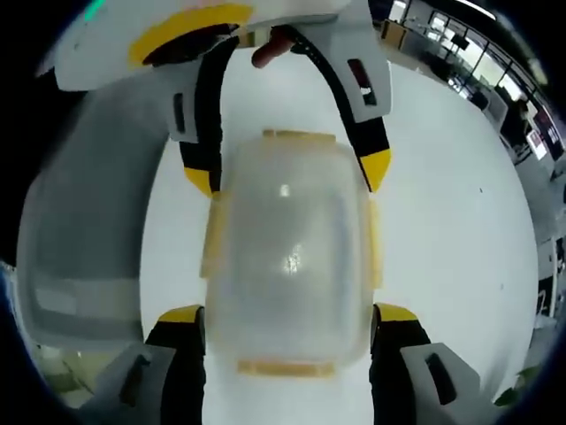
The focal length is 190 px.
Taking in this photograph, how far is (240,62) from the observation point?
33.0cm

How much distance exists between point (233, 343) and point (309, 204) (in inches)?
5.39

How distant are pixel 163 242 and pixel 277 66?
0.405m

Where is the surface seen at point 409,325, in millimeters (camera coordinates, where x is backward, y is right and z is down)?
(-67, 61, 53)

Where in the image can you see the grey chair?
(80, 248)

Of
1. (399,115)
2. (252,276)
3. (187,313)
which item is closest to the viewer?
(187,313)

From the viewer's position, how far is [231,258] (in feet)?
0.488

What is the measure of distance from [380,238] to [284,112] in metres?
0.224

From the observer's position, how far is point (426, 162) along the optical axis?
0.762 ft

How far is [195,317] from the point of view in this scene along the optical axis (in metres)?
0.078

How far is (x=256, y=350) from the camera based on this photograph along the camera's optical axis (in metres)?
0.121

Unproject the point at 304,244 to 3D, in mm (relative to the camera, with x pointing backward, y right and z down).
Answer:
(-152, 15, 22)

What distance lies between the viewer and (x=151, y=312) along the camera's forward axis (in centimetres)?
15.7

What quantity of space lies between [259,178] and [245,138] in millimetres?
99

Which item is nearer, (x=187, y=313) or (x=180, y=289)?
(x=187, y=313)

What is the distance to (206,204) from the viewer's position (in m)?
0.202

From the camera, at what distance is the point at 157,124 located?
0.809 feet

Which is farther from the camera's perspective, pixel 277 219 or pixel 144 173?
pixel 144 173
